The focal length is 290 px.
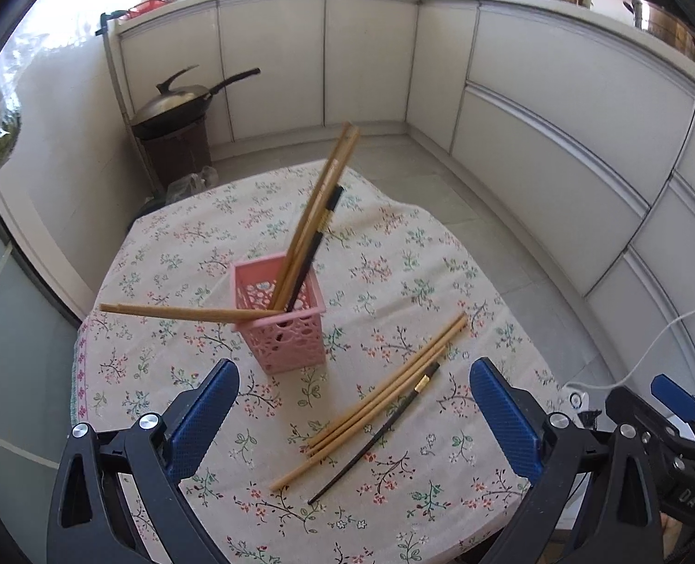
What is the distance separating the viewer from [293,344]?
0.25 meters

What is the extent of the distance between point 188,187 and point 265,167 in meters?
0.42

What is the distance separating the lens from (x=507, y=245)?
2.651ft

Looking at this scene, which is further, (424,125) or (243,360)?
(424,125)

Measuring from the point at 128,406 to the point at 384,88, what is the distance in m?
1.37

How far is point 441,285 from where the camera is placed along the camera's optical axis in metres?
0.36

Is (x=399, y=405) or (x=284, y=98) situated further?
(x=284, y=98)

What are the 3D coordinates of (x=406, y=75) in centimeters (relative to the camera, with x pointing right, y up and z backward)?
(25.8, 93.4, -102.4)

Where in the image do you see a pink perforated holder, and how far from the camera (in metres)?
(282, 321), 0.215 metres

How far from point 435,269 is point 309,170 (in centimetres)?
31.3

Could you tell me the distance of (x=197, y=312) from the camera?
0.16 metres

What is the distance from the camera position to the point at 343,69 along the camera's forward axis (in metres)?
0.94

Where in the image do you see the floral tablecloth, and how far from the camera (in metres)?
(402, 268), 0.382 metres

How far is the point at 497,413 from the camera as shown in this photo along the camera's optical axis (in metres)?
0.08

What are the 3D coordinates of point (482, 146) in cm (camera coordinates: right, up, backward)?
(45.3, 46.2, -80.9)

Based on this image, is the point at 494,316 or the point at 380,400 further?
the point at 494,316

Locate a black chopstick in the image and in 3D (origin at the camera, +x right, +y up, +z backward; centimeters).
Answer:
[379,436], at (3.0, -14.9, -24.5)

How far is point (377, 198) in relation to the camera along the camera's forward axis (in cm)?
46.8

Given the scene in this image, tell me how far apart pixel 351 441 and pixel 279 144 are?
1232 mm

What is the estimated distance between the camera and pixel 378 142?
4.017ft
